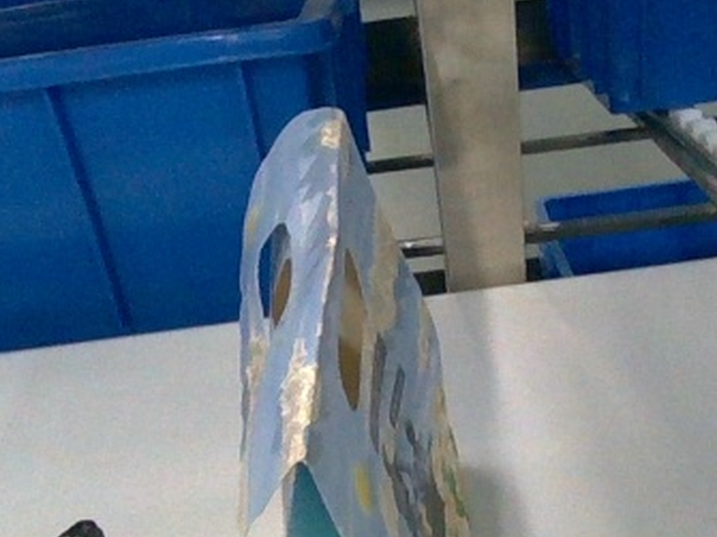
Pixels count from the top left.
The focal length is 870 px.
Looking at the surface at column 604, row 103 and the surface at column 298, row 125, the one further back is the surface at column 604, row 103.
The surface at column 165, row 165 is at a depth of 46.3cm.
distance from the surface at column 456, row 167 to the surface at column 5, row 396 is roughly 24.1cm
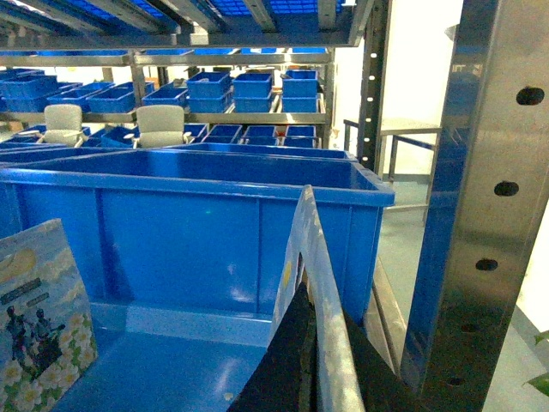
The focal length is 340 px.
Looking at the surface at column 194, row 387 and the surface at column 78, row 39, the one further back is the surface at column 78, row 39.
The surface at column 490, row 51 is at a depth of 17.1cm.
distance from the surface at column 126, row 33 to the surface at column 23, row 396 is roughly 90.3cm
